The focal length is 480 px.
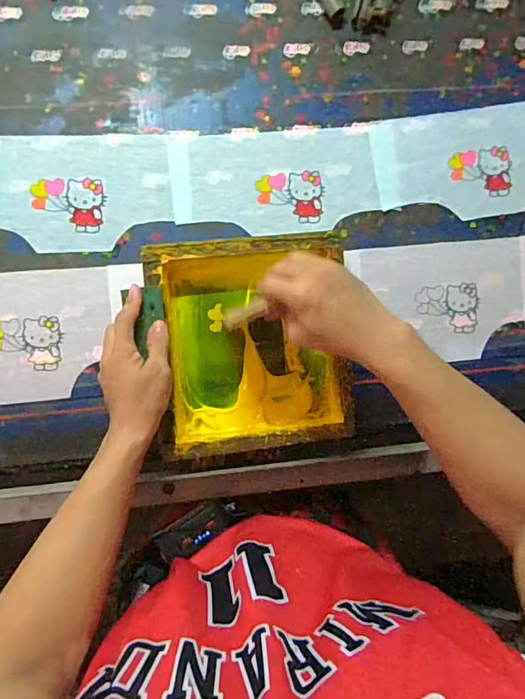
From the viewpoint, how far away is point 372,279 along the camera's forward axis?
1.989 feet

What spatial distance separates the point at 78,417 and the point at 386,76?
0.577 meters

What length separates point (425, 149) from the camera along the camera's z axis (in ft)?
2.051

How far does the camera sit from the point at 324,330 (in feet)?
1.416

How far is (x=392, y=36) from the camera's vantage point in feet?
2.052

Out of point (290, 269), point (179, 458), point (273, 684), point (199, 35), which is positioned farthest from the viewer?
point (199, 35)

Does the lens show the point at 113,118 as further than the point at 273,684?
Yes

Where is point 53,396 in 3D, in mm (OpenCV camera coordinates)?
(-250, 57, 567)

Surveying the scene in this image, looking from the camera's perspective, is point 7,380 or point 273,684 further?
point 7,380

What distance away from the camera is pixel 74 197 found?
1.881ft

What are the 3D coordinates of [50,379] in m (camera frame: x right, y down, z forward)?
(-0.253, 0.036, 0.566)

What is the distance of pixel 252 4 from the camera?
0.606 m

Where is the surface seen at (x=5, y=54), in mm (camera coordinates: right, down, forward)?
(-302, -346, 572)

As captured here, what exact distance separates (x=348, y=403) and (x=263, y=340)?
0.128m

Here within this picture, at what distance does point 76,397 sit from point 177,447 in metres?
0.143

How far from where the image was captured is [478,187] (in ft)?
2.069

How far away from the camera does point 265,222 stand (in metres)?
0.599

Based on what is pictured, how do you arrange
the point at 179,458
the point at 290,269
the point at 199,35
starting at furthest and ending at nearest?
the point at 199,35 > the point at 179,458 > the point at 290,269

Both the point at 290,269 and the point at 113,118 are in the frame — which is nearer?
the point at 290,269

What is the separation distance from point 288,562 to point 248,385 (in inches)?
8.49

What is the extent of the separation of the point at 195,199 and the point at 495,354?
43.3 cm

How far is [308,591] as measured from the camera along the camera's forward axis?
40.5cm
